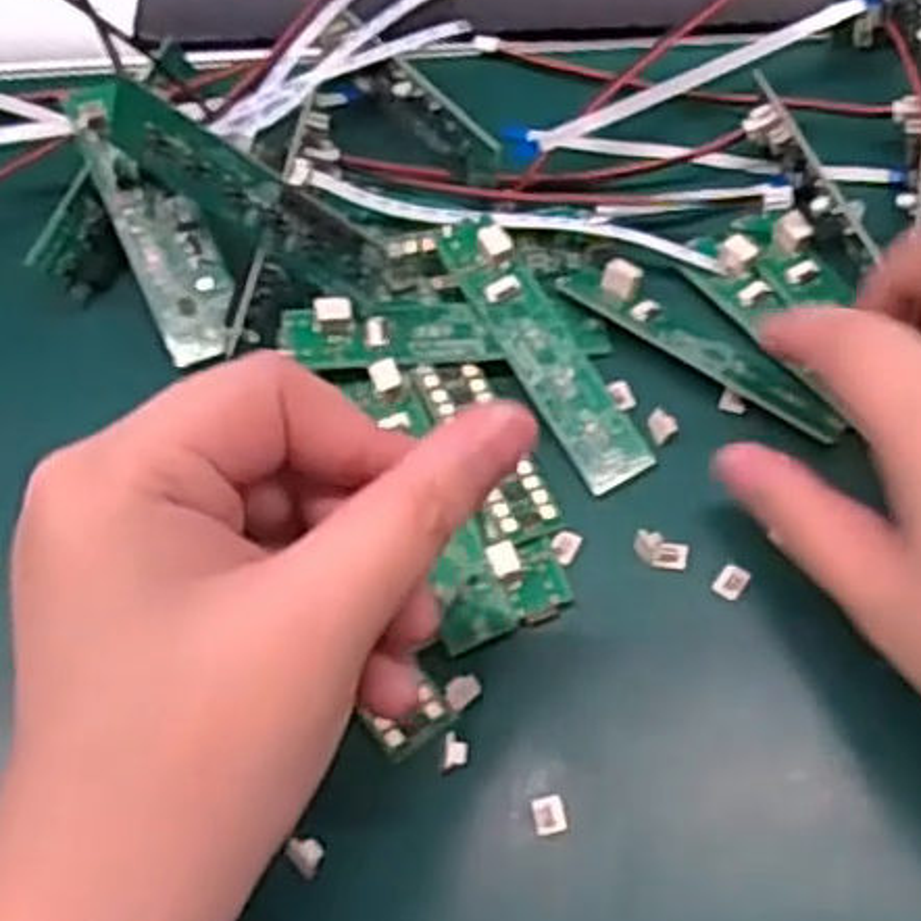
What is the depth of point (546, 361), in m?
0.322
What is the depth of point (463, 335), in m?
0.321
